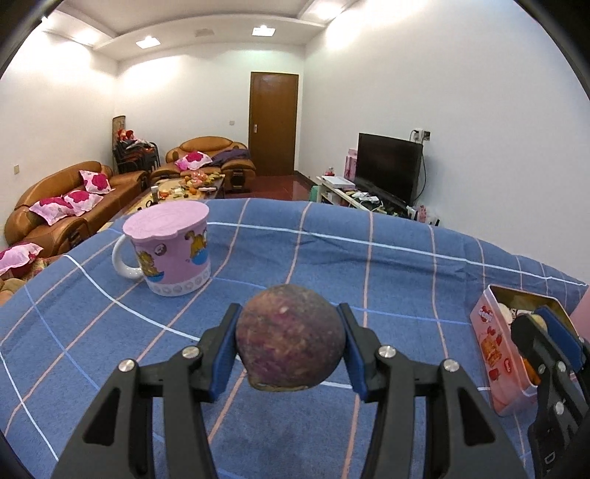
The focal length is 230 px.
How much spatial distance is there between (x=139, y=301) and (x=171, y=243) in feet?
0.283

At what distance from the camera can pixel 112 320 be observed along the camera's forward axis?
17.7 centimetres

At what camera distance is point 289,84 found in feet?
10.996

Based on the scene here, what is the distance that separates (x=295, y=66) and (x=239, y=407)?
15.470 ft

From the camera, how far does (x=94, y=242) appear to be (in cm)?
25.2

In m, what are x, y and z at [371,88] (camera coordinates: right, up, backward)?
(0.815, 1.597, -1.673)

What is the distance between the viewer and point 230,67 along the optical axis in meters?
2.922

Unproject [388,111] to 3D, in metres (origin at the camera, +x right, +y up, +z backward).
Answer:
(0.870, 1.226, -1.547)

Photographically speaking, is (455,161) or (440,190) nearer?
(455,161)

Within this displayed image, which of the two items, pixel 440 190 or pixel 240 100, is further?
pixel 240 100

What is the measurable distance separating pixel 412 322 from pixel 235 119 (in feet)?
13.830

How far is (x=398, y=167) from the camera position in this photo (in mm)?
1402

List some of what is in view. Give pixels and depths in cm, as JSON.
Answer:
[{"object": "pink mug", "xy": [173, 251], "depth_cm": 20.1}, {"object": "big round purple fruit", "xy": [290, 350], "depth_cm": 7.7}, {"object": "blue checked cloth", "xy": [332, 258], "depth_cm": 27.2}]

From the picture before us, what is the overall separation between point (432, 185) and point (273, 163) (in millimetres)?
3298

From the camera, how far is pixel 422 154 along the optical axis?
1.197 m

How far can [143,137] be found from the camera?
3089 millimetres

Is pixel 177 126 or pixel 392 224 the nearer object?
pixel 392 224

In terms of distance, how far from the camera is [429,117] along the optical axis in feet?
3.761
